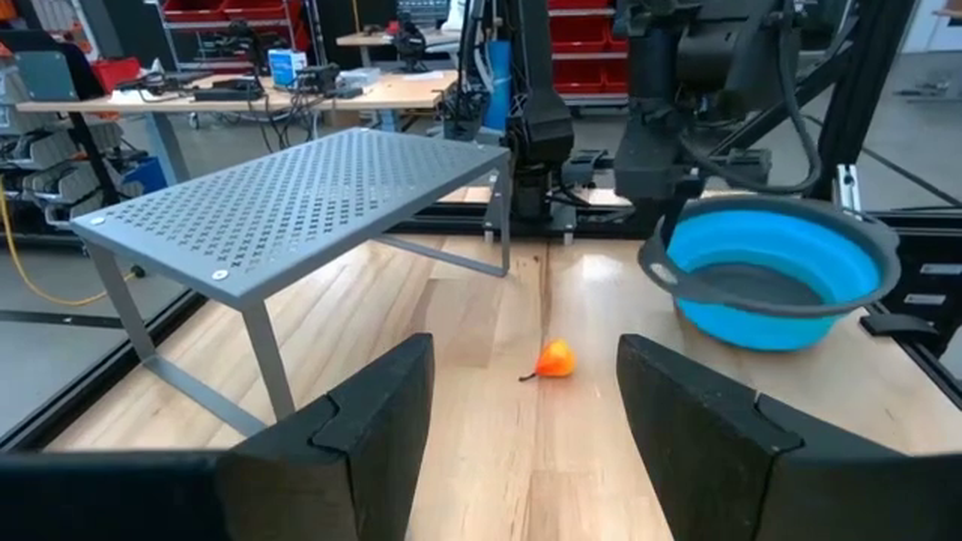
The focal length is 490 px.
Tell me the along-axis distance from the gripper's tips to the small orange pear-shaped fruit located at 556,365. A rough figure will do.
about 28 cm
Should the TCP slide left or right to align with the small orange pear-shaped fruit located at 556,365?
right
